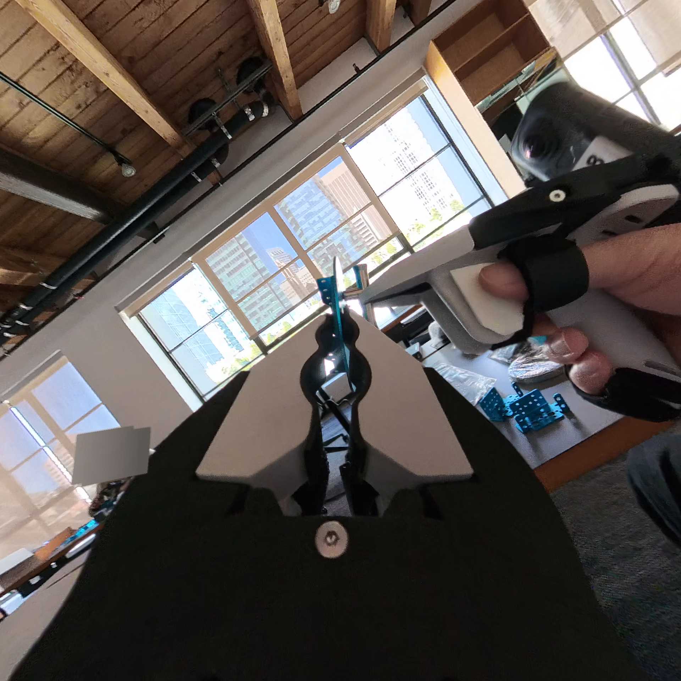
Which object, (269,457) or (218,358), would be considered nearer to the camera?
(269,457)

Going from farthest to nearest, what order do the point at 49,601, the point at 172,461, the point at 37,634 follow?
the point at 49,601 → the point at 37,634 → the point at 172,461

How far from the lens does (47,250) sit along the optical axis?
126.42 inches

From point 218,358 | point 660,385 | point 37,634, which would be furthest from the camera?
point 218,358

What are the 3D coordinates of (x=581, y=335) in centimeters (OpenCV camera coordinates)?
(11.4, -0.2, 13.5)

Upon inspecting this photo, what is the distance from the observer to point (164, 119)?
2.39 m

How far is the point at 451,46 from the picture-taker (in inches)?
128.93

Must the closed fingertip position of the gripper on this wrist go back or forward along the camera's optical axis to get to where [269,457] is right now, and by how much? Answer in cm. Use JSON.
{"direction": "back", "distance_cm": 8.5}

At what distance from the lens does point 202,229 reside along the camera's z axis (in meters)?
3.62

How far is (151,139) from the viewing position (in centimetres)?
282.6

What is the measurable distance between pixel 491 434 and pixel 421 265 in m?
0.10

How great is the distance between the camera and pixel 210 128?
2928mm

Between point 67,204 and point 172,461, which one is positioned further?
point 67,204

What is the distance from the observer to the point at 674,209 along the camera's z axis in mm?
140

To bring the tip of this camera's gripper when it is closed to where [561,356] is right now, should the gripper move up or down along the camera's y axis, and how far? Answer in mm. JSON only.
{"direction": "down", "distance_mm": 22}

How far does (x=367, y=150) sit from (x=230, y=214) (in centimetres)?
195.5

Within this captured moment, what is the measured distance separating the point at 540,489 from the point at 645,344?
0.396ft

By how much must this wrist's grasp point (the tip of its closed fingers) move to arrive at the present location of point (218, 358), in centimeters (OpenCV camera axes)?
(-177.5, 27.5, 401.0)

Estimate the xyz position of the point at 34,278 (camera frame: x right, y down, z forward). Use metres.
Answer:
(-3.231, -0.654, 3.018)

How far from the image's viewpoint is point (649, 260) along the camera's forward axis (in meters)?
0.11

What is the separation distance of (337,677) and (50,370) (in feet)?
18.52

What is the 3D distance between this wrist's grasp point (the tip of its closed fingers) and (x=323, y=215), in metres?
4.07

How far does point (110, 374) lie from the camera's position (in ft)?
12.62

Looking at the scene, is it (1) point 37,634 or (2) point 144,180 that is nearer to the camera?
(1) point 37,634

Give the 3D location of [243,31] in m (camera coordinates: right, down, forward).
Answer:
(-0.836, -2.677, 2.472)

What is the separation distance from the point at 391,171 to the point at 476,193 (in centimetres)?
117.0
